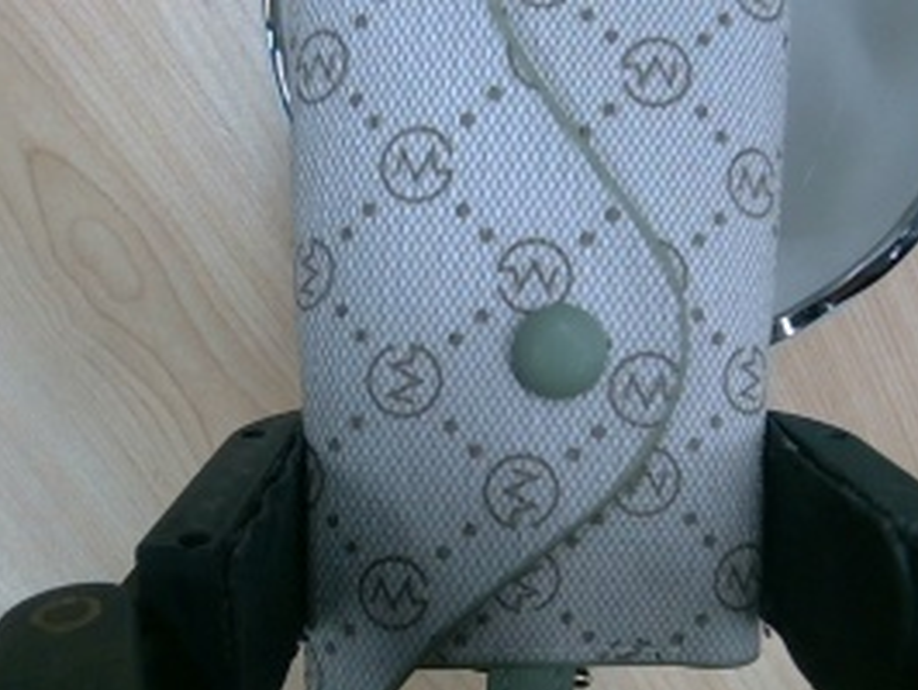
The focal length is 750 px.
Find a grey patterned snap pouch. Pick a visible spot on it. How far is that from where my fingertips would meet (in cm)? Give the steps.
Where the fingertips would meet: at (531, 457), depth ≈ 11.2 cm
Grey patterned snap pouch: at (540, 136), depth ≈ 7.6 cm
Forward = object depth − fingertip depth = 7.6 − 11.2 = -3.6 cm
Right of the fingertips ≈ -0.2 cm
Down from the fingertips ≈ -3.5 cm
Distance = √(forward² + right² + down²) = √((-3.6)² + (-0.2)² + (-3.5)²) = 5.0 cm
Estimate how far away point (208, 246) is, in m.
0.203
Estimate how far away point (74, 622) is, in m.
0.062
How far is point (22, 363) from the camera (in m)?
0.199
